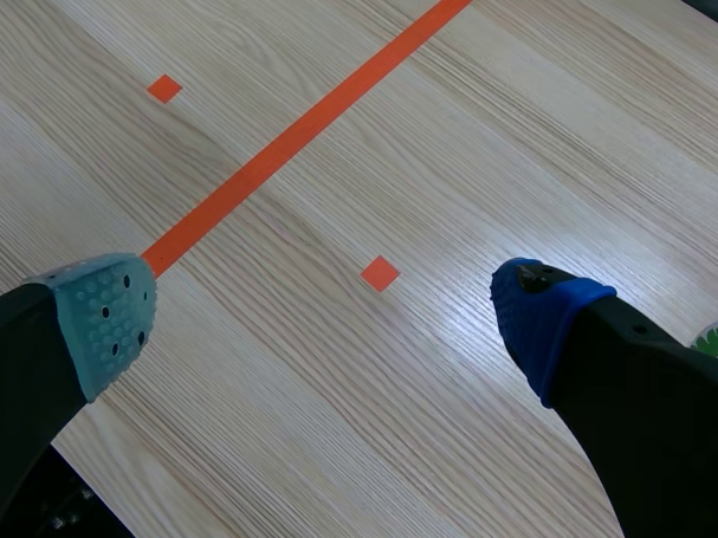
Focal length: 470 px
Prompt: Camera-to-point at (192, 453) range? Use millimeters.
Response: Approximately 272 millimeters.

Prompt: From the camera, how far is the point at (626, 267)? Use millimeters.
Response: Approximately 329 millimeters.

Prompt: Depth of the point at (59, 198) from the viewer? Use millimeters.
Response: Approximately 315 millimeters.

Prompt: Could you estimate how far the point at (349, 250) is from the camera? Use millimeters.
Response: Approximately 318 millimeters.

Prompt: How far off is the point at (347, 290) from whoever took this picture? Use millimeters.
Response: Approximately 310 millimeters.

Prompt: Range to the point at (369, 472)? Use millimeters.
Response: Approximately 276 millimeters.

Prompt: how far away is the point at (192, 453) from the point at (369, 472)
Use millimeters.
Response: Approximately 105 millimeters.

